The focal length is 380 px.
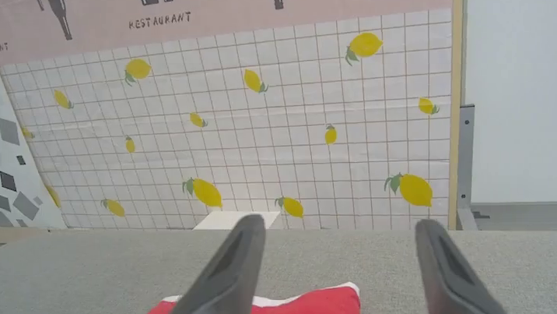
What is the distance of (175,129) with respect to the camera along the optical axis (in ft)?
3.61

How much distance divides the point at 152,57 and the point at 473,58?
79.7 cm

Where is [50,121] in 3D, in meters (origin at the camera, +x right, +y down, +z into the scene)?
(-0.671, -0.100, 1.230)

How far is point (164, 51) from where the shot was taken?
1.03m

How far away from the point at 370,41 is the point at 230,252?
0.84 meters

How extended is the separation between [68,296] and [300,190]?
0.67 meters

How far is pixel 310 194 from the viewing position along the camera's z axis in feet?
3.37

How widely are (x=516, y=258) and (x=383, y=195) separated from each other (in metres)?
0.59

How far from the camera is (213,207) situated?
115.2cm

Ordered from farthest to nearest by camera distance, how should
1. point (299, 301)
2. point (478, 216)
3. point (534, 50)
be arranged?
point (478, 216) → point (534, 50) → point (299, 301)

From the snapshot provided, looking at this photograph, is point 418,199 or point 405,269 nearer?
point 405,269

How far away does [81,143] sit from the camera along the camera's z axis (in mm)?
1225

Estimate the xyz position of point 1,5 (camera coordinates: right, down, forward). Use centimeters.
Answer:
(-74.0, -40.4, 114.2)

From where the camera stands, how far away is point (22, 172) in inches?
53.20

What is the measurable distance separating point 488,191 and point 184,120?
0.85 metres

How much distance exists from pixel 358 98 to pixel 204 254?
565mm

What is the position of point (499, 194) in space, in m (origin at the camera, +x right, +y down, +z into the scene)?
(0.609, 0.101, 0.994)

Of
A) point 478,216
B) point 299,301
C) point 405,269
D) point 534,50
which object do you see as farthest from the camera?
point 478,216

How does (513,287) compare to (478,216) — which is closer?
(513,287)

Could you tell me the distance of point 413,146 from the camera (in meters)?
0.89

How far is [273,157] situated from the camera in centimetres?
102.8

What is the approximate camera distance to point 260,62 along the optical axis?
3.130 feet

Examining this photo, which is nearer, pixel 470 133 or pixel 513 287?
pixel 513 287
